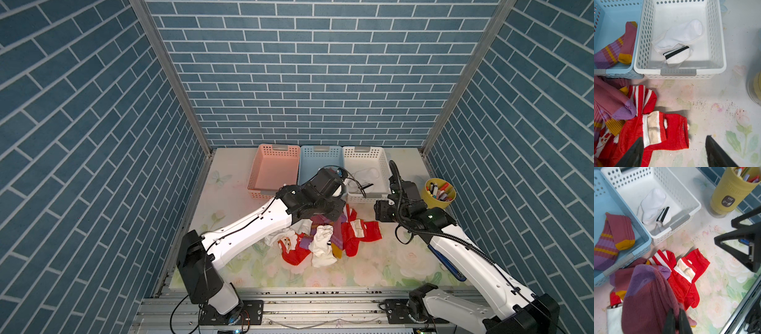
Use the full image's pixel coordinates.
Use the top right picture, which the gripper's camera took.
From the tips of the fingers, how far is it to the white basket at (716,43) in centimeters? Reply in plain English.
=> Straight-line range from the fingertips to the white basket at (716,43): 25.2 cm.
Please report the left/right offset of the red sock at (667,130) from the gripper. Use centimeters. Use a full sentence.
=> To line the gripper up with the red sock at (667,130), it needs to move 1.3 cm left.
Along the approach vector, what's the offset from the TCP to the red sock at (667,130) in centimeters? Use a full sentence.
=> The red sock at (667,130) lies ahead of the gripper tips, along the gripper axis, by 11.6 cm.
